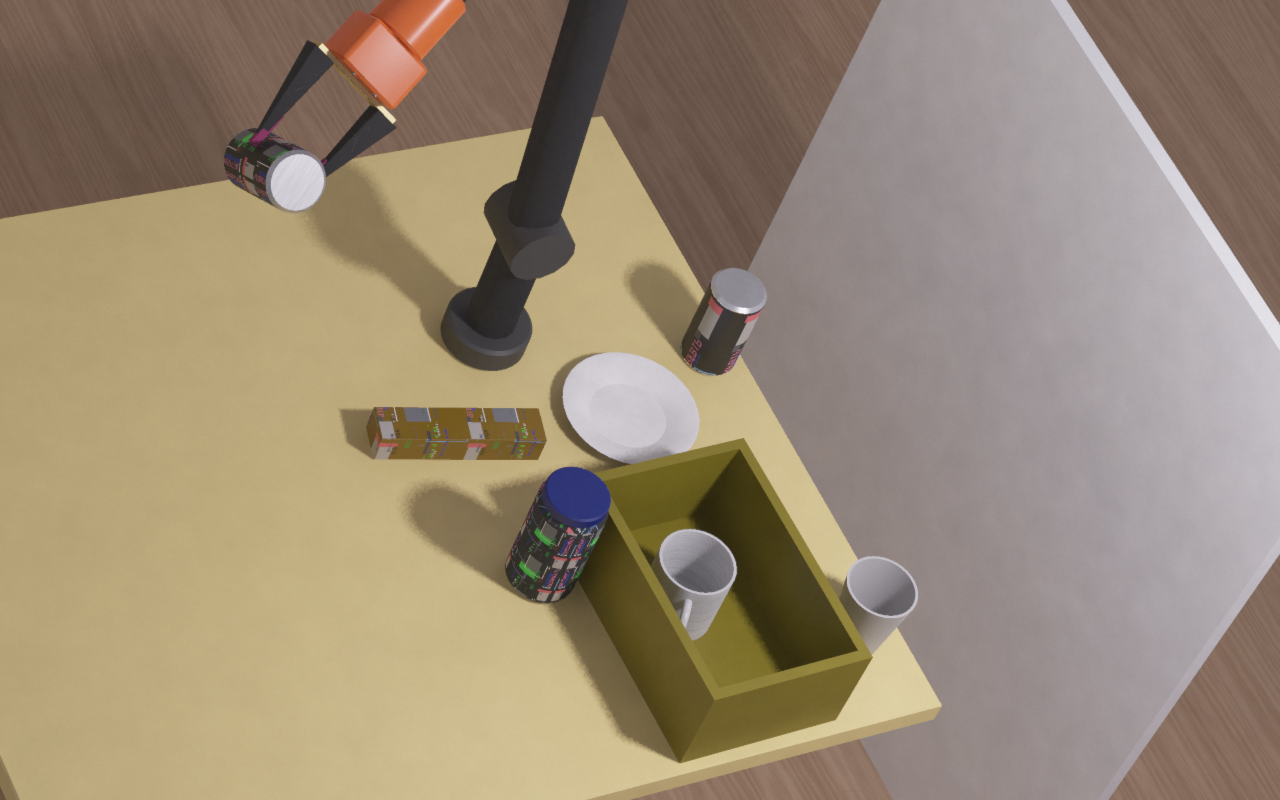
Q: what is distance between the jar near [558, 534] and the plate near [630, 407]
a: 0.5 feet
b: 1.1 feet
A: b
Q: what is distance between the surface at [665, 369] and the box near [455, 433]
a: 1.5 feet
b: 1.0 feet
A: b
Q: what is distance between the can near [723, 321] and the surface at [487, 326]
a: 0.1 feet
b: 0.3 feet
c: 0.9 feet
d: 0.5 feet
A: c
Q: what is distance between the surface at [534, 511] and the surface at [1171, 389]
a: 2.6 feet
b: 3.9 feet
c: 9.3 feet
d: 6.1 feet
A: a
